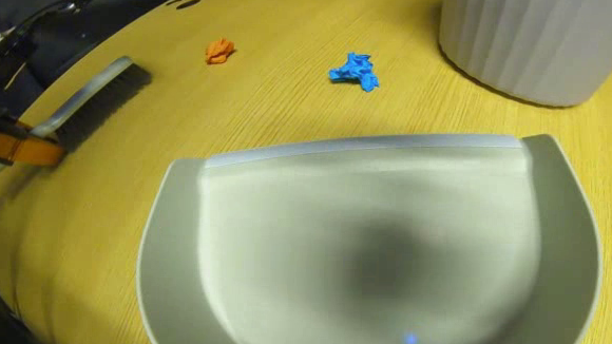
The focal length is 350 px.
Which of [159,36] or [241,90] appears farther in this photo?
[159,36]

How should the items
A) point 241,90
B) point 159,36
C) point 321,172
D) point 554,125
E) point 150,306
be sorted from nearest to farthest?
point 150,306 < point 321,172 < point 554,125 < point 241,90 < point 159,36

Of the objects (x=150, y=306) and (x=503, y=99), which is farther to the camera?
(x=503, y=99)

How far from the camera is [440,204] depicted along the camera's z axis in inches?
6.39

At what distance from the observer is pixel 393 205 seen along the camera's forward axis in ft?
0.56

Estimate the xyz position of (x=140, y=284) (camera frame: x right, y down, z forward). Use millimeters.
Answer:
(-78, 51, 134)

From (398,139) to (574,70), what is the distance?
0.648 ft

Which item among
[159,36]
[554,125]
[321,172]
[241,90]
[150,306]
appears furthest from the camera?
[159,36]

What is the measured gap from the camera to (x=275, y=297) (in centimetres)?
15.8

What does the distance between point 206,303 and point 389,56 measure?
334 millimetres

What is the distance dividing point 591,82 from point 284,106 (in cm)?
29.1

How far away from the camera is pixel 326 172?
185mm

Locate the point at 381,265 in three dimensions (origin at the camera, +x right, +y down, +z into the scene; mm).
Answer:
(37, 51, 156)

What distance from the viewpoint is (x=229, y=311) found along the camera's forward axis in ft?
0.52

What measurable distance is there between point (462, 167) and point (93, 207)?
336 millimetres

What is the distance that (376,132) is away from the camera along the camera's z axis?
28.5 cm

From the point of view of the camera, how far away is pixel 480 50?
27.5 cm

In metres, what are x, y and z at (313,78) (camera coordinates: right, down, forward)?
(0.005, -0.114, 0.350)

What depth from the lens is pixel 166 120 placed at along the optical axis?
355 millimetres

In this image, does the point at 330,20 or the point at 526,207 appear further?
the point at 330,20

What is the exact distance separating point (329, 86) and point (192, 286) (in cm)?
25.4

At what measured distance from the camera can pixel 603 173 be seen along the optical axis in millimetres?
219

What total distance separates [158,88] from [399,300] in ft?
1.34
